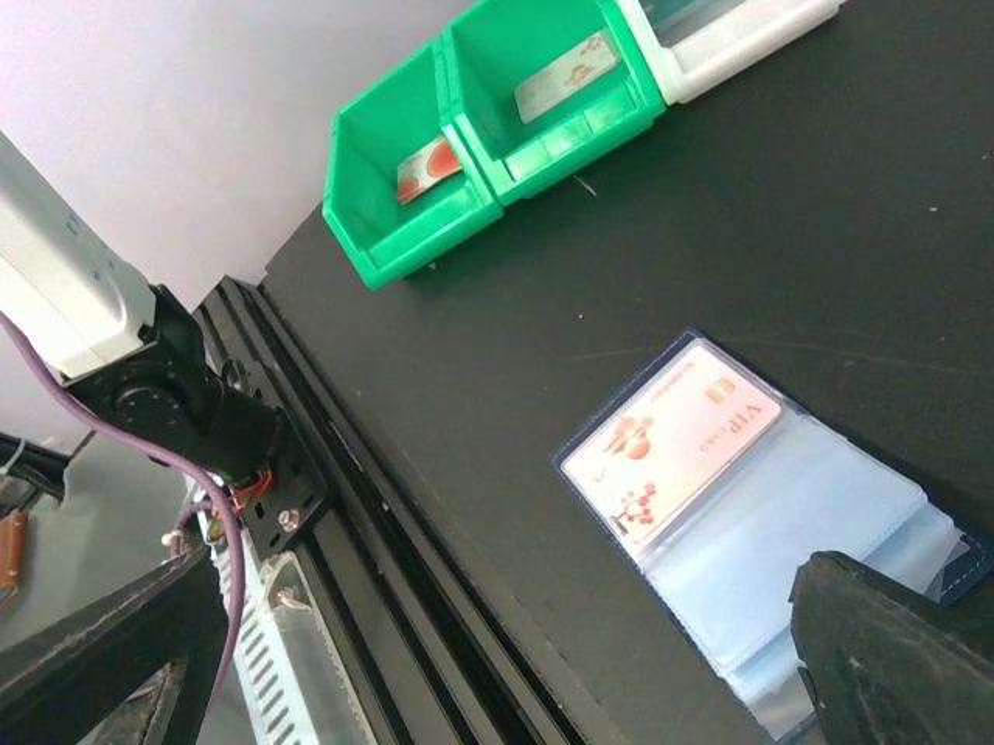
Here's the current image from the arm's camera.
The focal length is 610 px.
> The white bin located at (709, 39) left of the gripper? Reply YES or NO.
NO
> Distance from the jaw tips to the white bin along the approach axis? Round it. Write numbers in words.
thirty-four centimetres
